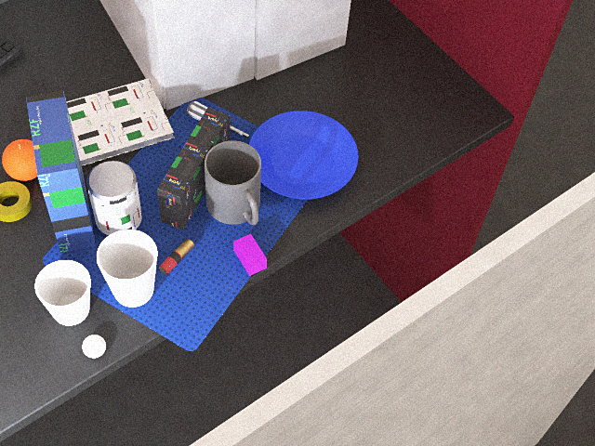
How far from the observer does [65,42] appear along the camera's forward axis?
1716 millimetres

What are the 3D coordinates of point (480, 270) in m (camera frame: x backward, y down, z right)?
(-0.846, 0.043, 0.164)

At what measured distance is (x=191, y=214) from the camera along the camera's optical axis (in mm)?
1517

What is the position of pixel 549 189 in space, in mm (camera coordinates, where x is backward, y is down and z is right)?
(-2683, -97, 718)

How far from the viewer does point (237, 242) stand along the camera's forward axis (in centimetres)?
147.0

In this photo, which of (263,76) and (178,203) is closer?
(178,203)

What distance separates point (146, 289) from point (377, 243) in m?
1.097

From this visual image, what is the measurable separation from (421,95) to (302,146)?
0.821 feet

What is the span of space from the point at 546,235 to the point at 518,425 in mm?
989

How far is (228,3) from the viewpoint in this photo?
59.36 inches

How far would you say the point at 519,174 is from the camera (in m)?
2.706

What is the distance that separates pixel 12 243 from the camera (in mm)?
1481

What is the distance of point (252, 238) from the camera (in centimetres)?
147.5

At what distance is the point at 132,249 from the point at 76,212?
99mm

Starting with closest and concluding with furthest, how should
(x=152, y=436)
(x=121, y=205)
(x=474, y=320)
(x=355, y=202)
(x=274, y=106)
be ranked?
1. (x=474, y=320)
2. (x=121, y=205)
3. (x=355, y=202)
4. (x=274, y=106)
5. (x=152, y=436)

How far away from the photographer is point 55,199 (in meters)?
1.355

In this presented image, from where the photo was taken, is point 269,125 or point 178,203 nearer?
point 178,203
